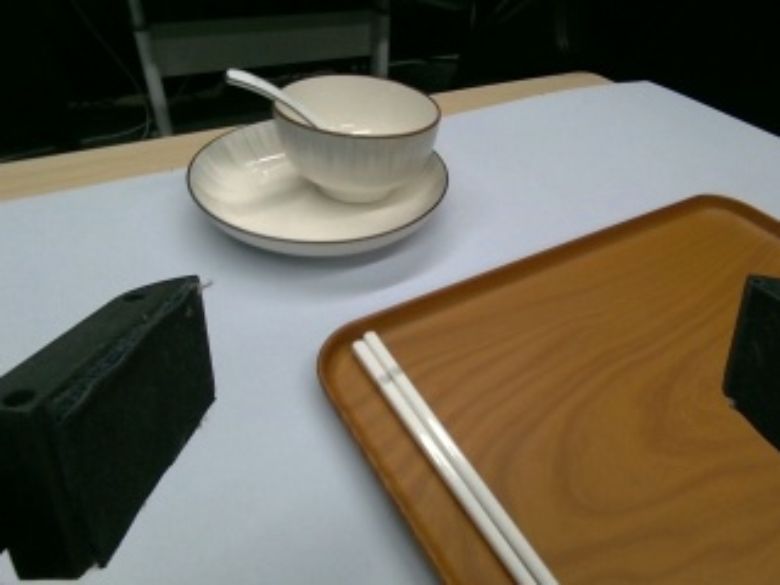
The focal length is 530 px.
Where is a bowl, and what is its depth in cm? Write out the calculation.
Location: (361, 154)
Opposite edges: (279, 138), (435, 138)
Size in the image = 435 - 279 = 156 px
True size ~ 10.3 cm
Depth = focal length * true size / size in the image = 530 * 10.3 / 156 = 35.0 cm
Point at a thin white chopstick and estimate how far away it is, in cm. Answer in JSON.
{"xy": [515, 554], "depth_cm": 21.3}
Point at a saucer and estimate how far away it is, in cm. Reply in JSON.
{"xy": [254, 196], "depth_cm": 38.3}
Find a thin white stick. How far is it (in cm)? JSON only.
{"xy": [422, 408], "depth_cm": 25.7}
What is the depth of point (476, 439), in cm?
25.2
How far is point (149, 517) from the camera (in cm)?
21.3
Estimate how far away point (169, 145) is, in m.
0.483
